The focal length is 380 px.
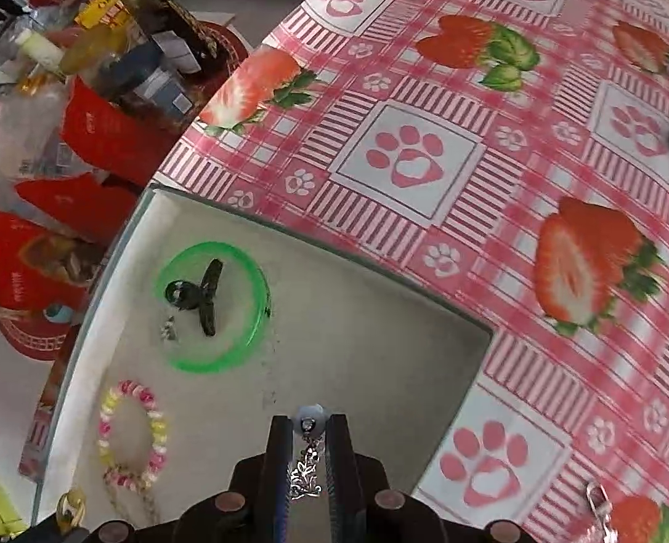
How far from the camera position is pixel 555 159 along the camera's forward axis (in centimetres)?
20.0

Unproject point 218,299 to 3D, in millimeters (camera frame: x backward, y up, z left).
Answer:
(-214, -15, 67)

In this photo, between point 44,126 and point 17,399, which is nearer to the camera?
point 44,126

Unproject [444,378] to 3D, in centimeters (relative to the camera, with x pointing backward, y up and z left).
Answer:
(-17.7, -5.1, -5.5)

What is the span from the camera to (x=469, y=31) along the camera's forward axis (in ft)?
0.796

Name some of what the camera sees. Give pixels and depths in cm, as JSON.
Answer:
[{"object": "silver pendant", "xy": [310, 468], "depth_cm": 11.9}, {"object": "desk", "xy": [593, 117], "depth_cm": 20.2}]

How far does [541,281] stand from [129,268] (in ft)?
0.810

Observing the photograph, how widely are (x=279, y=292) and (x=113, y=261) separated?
0.356ft

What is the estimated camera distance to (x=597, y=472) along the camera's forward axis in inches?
5.78

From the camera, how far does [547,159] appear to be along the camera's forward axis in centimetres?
20.1

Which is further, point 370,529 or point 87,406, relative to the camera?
point 87,406

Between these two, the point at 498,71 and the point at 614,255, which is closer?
the point at 614,255

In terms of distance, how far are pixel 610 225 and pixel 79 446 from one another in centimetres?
39.0

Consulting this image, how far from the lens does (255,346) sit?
0.203 metres

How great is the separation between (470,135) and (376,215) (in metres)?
0.082

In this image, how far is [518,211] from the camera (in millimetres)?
198

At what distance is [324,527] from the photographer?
16.8 cm

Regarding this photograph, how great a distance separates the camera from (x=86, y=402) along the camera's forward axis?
216 millimetres
